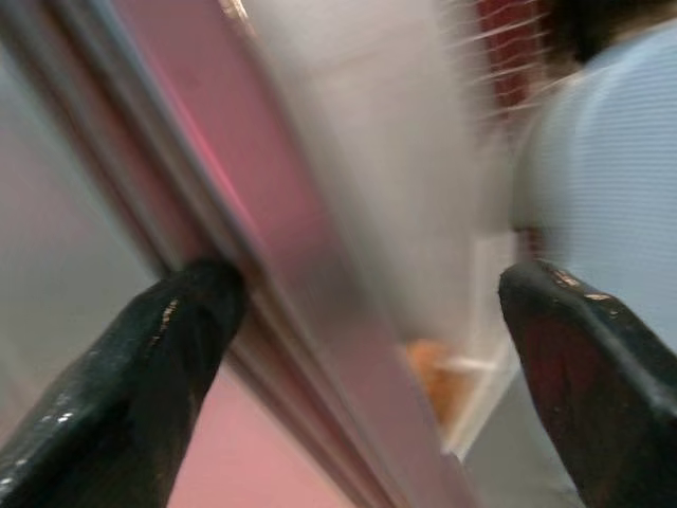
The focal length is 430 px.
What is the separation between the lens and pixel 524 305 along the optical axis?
8.6 centimetres

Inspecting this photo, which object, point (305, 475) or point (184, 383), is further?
point (305, 475)

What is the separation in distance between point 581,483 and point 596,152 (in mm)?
390

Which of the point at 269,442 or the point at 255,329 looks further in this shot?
the point at 269,442

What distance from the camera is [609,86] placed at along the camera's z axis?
1.222ft

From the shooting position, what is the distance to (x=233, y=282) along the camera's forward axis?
9.4cm

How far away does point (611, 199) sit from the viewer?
0.382 metres

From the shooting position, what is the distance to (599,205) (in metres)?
0.390

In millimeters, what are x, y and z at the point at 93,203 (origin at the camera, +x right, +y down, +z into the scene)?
(-54, -10, 94)

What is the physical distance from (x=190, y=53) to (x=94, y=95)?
0.77 inches

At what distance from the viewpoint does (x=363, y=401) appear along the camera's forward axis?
0.125 meters

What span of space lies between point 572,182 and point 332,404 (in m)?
0.378

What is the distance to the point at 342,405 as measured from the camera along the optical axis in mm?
119

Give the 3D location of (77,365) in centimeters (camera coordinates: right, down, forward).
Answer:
(-3.8, 1.7, 6.3)

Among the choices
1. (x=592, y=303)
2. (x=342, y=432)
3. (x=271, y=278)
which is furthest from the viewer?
(x=342, y=432)

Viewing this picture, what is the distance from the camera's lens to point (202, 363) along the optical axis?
0.080m

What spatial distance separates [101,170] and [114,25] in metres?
0.027

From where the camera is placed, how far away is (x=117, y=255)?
10.0 centimetres

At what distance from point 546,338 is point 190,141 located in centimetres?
7.5

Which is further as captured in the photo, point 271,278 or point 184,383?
point 271,278

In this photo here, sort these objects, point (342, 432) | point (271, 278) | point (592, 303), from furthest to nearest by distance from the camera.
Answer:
point (342, 432), point (271, 278), point (592, 303)

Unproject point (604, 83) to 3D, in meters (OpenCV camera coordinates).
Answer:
(0.233, -0.146, 0.376)
